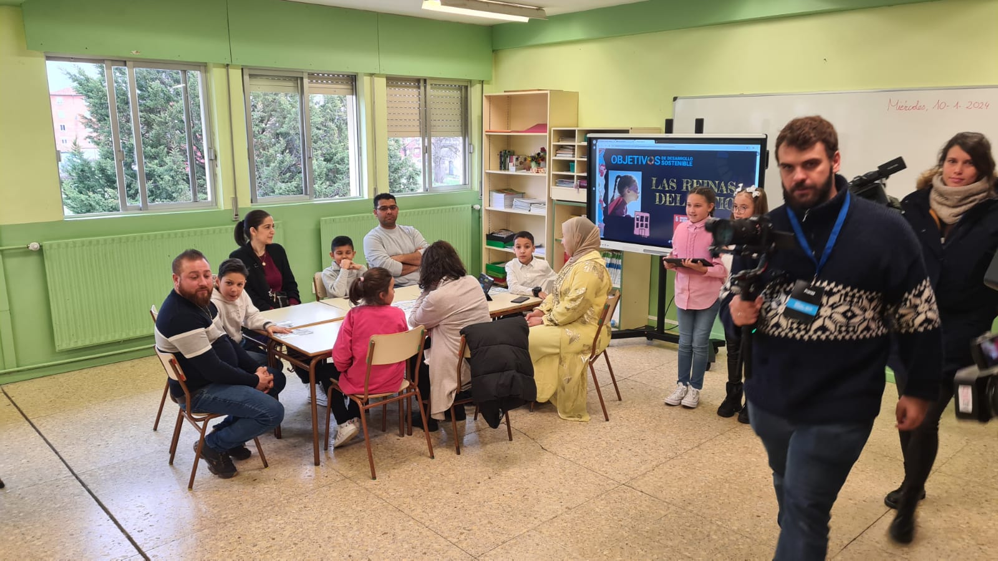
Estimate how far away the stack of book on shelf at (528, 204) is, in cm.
710.0
